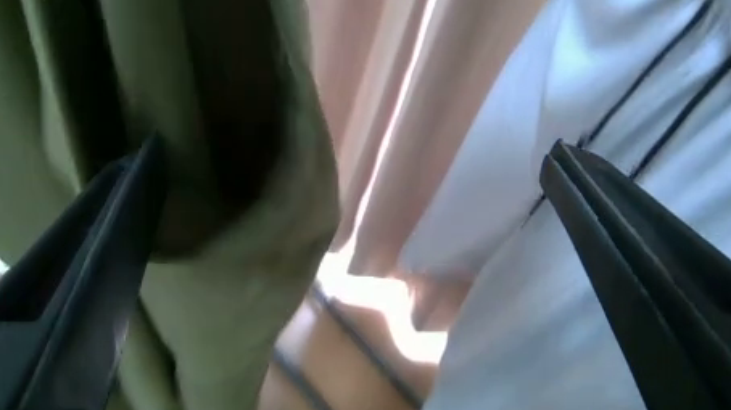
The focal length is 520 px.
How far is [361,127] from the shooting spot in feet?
2.991

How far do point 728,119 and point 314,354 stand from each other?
88.4 centimetres

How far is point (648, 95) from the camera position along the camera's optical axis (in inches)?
15.44

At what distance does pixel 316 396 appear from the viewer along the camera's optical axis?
1.014 m

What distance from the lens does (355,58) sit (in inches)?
31.93

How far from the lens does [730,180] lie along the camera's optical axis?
311 mm

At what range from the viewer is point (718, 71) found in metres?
0.338

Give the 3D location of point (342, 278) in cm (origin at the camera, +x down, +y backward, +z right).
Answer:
(16.4, -117.7, -5.5)

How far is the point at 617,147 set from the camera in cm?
40.8

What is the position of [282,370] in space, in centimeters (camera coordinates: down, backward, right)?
(32.5, -103.3, -16.5)

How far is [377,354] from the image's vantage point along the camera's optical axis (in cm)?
109.3

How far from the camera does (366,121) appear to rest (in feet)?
2.932

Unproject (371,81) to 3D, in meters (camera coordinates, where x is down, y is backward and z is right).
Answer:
(-0.196, -0.824, 0.007)
